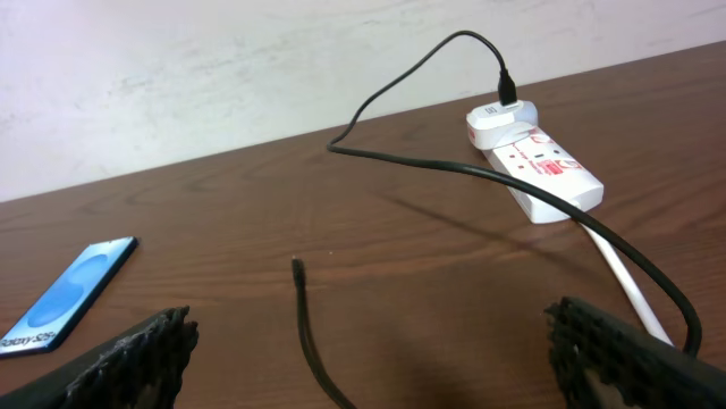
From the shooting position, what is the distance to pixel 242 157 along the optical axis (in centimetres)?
60.5

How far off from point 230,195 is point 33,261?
0.919 ft

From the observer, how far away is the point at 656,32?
527 mm

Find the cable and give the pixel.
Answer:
(312, 348)

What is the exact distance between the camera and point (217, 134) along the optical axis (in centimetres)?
62.7

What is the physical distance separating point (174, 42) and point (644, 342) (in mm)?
635

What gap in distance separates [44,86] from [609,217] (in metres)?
0.792

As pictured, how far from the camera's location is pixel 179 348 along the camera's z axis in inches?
3.82

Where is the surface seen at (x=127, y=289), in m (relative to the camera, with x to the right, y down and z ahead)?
(-0.248, 0.093, 0.391)

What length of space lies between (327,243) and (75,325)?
263mm

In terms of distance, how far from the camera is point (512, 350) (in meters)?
0.236

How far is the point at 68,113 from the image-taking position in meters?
0.608

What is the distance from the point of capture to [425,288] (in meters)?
0.296

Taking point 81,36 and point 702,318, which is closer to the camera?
point 702,318

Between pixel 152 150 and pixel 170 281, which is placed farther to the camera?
pixel 152 150

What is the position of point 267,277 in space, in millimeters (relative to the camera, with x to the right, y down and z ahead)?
(-88, 72, 351)

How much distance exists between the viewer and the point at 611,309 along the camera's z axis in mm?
242

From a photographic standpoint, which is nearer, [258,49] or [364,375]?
[364,375]
